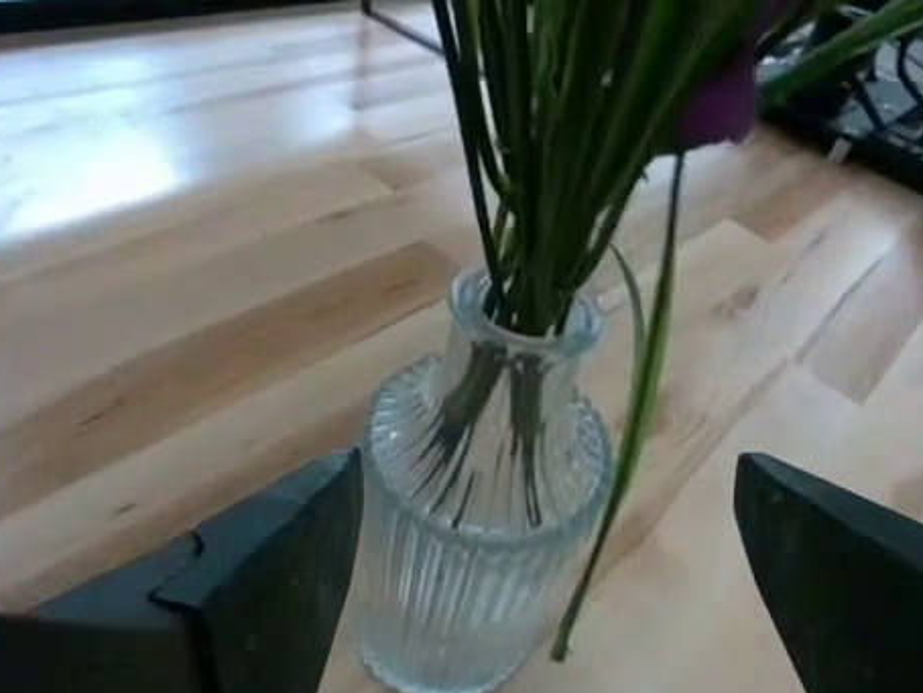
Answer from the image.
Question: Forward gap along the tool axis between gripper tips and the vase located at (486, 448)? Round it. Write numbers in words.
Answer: One inch

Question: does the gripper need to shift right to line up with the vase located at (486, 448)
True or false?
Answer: False

